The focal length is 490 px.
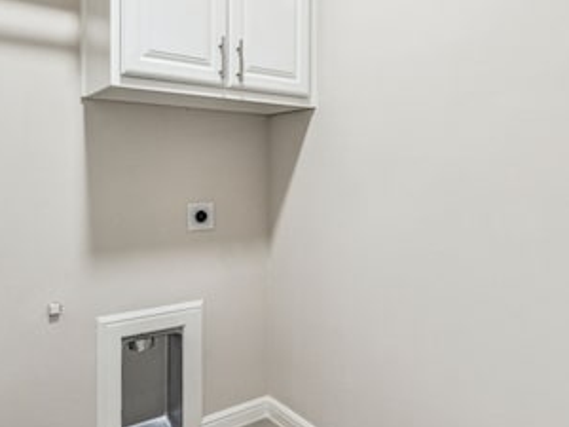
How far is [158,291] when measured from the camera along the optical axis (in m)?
2.15

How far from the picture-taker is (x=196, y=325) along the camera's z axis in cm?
223

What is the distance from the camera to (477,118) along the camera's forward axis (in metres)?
1.43

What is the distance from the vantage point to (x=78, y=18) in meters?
1.85

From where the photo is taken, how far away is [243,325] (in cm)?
240

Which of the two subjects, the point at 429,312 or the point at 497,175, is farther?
the point at 429,312

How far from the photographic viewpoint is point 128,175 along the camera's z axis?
6.65 ft

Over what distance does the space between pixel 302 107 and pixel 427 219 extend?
739 mm

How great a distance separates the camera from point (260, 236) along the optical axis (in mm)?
2414

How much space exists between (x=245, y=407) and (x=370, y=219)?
117cm

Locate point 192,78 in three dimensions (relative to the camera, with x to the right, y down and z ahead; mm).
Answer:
(-311, -474, 1703)

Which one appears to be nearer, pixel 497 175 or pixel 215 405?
pixel 497 175

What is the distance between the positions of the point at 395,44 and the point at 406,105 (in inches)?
8.8

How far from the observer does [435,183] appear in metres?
1.57

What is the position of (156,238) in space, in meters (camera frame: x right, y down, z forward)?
(-0.53, 0.10, 2.12)

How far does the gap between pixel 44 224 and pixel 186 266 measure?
59 centimetres

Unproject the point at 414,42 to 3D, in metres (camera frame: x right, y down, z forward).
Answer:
(0.45, -0.58, 1.59)

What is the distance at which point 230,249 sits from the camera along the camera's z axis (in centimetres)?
233

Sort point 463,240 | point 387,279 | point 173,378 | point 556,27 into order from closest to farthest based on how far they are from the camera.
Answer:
point 556,27 → point 463,240 → point 387,279 → point 173,378

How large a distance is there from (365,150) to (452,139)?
39 centimetres

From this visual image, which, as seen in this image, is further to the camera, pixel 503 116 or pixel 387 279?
pixel 387 279

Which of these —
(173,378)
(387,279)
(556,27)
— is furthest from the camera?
(173,378)

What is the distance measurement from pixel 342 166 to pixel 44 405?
1.42 metres
